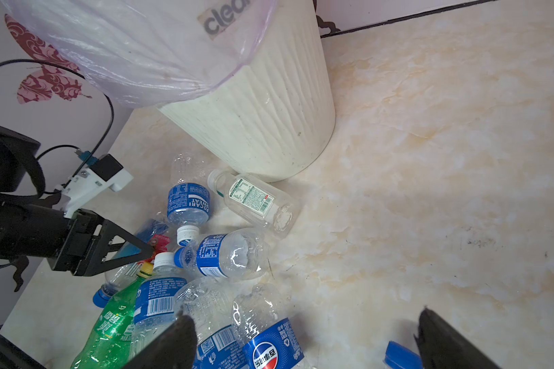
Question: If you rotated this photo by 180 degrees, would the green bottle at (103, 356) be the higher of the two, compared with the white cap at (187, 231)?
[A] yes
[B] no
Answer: [A]

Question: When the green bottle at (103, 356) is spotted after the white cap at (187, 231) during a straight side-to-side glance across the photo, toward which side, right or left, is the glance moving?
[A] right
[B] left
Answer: [B]

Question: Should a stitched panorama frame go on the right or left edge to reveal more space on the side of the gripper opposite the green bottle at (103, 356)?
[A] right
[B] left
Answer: [A]

